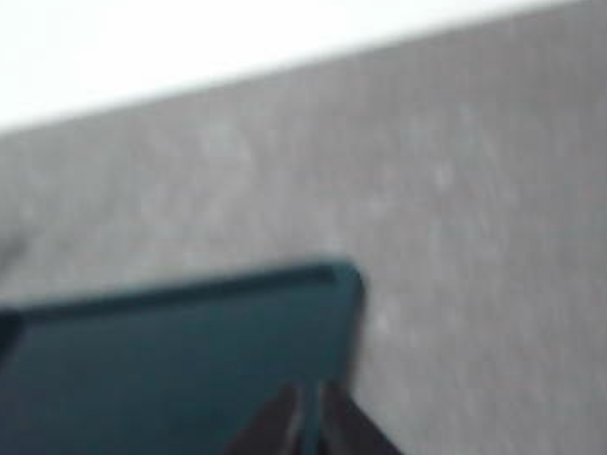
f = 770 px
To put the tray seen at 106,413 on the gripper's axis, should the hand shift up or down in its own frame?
Down
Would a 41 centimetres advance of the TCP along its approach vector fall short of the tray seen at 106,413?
No
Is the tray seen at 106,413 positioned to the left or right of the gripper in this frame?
Left
